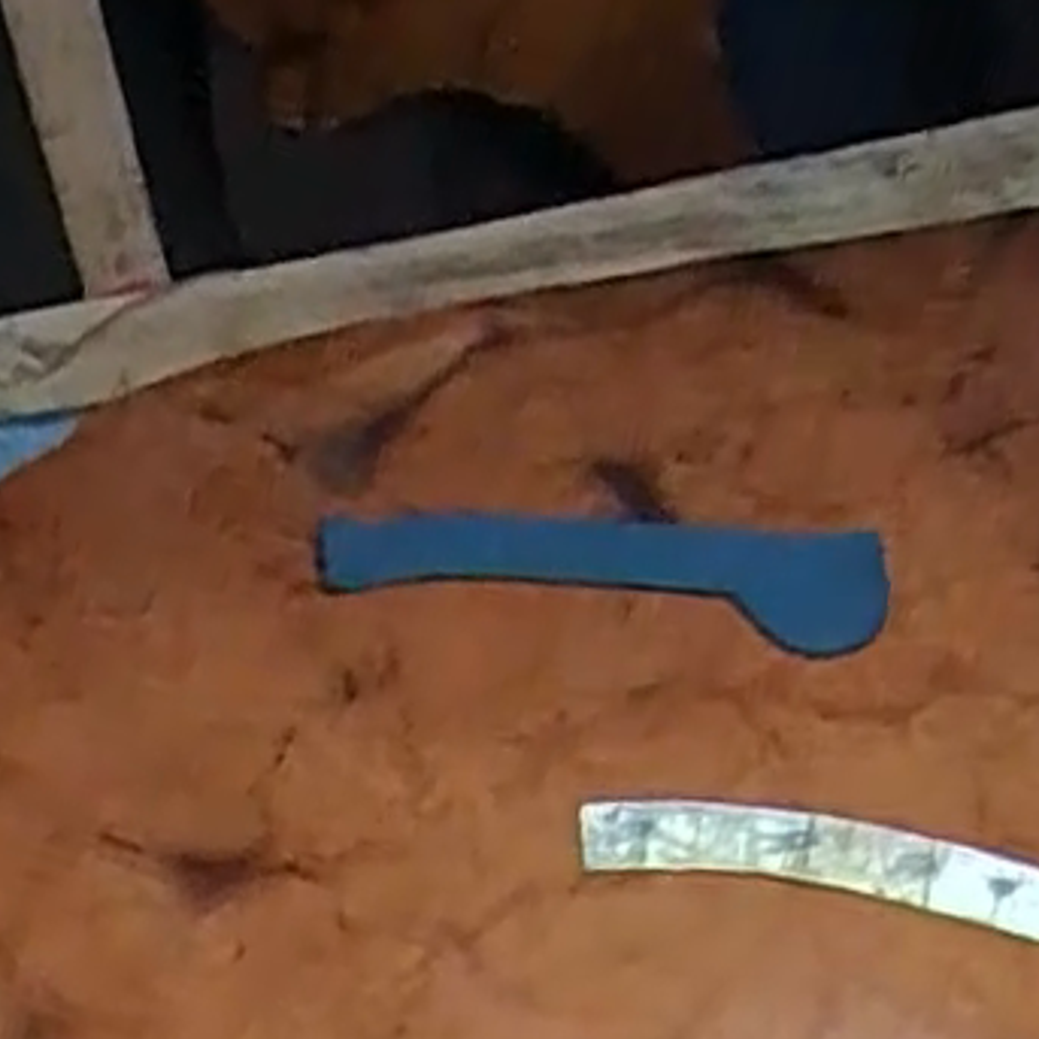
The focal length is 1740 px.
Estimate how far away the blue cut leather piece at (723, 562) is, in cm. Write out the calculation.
Opposite edges: (317, 569), (890, 594)
Actual span ≈ 20.8 cm
Span in the image = √((890 - 317)² + (594 - 569)²) = 574 px
Depth = focal length × actual span / span in the image = 1740 × 20.8 / 574 = 63.1 cm
